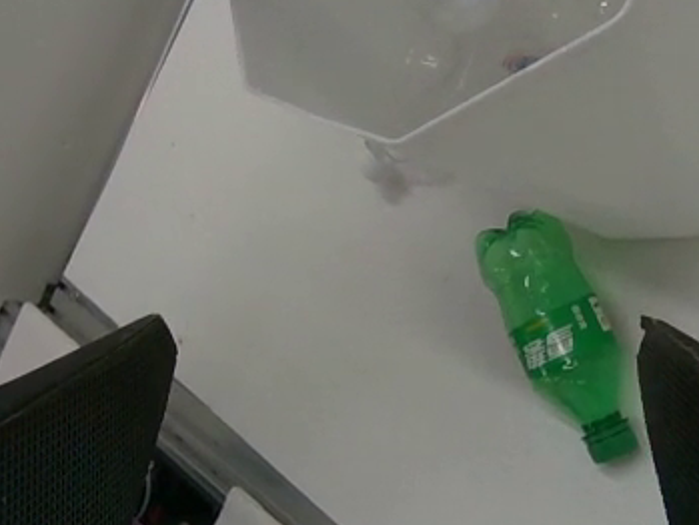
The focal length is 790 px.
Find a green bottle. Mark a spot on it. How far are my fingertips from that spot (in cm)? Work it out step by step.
Where the fingertips would meet: pixel (403, 330), depth ≈ 14.9 cm
Green bottle: pixel (553, 319), depth ≈ 47.3 cm
Ahead = object depth - fingertip depth = 47.3 - 14.9 = 32.4 cm
Right of the fingertips ≈ 7.6 cm
Down from the fingertips ≈ 3.0 cm
Straight-line distance = √(ahead² + right² + down²) = √(32.4² + 7.6² + 3.0²) = 33.4 cm
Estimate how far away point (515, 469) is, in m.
0.524
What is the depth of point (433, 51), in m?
0.409
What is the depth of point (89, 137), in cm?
90.0
